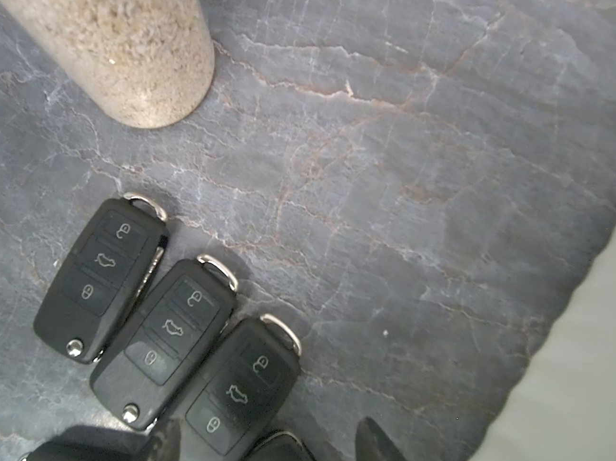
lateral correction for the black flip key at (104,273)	Left.
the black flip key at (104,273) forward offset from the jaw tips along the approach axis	4.9 centimetres.
